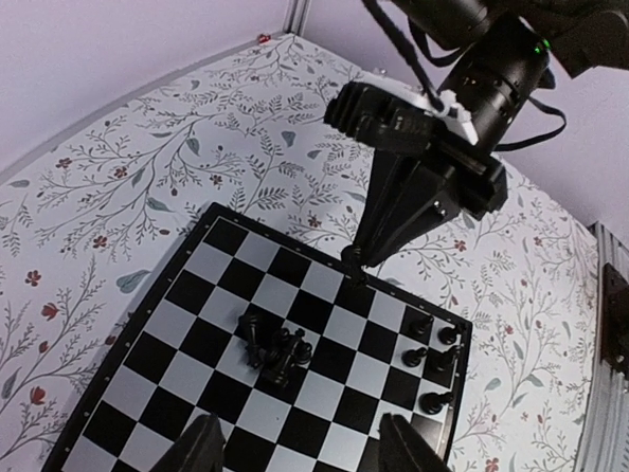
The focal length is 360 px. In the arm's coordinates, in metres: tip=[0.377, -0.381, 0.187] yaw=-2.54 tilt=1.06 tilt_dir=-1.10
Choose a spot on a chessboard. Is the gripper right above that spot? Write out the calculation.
Chessboard: pixel (389, 349)
Spot straight below the gripper: (247, 451)
Error right in the picture ~ 0.115 m
Error up in the picture ~ 0.086 m
Picture right, in the arm's axes = (cos(yaw), sin(yaw)) = (cos(-2.54), sin(-2.54)) = (-0.824, -0.566)
Picture up, in the arm's axes = (-sin(yaw), cos(yaw)) = (0.566, -0.824)
Move = error right * picture right + error up * picture up = 0.115 * (-0.824, -0.566) + 0.086 * (0.566, -0.824) = (-0.046, -0.136) m
Goal = tip + move = (0.377, -0.381) + (-0.046, -0.136) = (0.331, -0.517) m
Length of the move = sqrt((-0.046)**2 + (-0.136)**2) = 0.144 m
Lined up (within 0.02 m)? 0.144 >= 0.02, so no
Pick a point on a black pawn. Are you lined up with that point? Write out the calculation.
Black pawn: pixel (433, 402)
Spot straight below the gripper: (247, 451)
Error right in the picture ~ 0.146 m
Error up in the picture ~ 0.037 m
Picture right, in the arm's axes = (cos(yaw), sin(yaw)) = (cos(-2.54), sin(-2.54)) = (-0.824, -0.566)
Picture up, in the arm's axes = (-sin(yaw), cos(yaw)) = (0.566, -0.824)
Move = error right * picture right + error up * picture up = 0.146 * (-0.824, -0.566) + 0.037 * (0.566, -0.824) = (-0.099, -0.113) m
Goal = tip + move = (0.377, -0.381) + (-0.099, -0.113) = (0.278, -0.494) m
Length of the move = sqrt((-0.099)**2 + (-0.113)**2) = 0.150 m
Lined up (within 0.02 m)? 0.150 >= 0.02, so no
